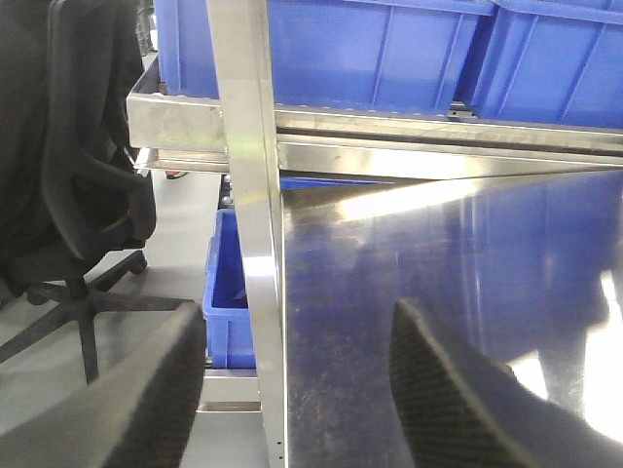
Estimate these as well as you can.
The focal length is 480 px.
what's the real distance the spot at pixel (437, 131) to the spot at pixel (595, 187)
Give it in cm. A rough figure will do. About 22 cm.
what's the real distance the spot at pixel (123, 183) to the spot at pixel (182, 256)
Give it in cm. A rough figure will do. About 58 cm.
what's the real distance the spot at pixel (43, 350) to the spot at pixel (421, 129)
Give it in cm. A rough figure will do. About 123 cm.
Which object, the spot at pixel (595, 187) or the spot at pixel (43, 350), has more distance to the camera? The spot at pixel (43, 350).
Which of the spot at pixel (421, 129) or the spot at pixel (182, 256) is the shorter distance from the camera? The spot at pixel (421, 129).
